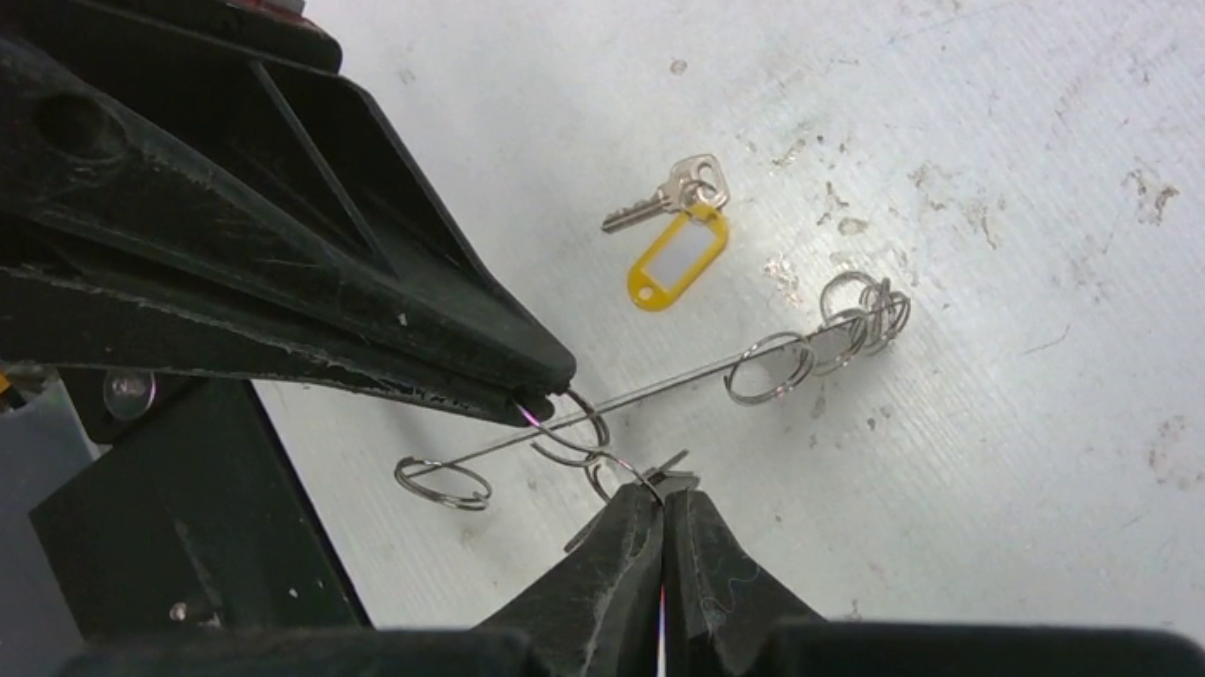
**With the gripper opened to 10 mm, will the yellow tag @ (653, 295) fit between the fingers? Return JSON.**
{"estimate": false}

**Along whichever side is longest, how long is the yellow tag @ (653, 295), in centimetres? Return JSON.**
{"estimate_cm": 4.9}

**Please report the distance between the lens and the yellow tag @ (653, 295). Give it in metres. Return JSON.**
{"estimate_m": 0.305}

